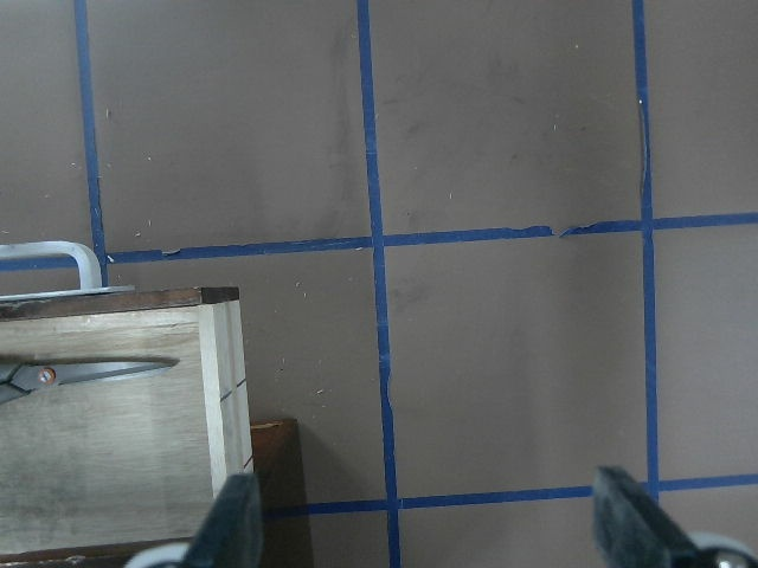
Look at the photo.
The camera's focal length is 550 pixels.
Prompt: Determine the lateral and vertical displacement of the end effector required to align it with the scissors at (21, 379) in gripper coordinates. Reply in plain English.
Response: It's 9.6 inches left and 0.9 inches down.

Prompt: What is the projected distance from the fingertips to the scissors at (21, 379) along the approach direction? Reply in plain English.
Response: Roughly 7.4 inches.

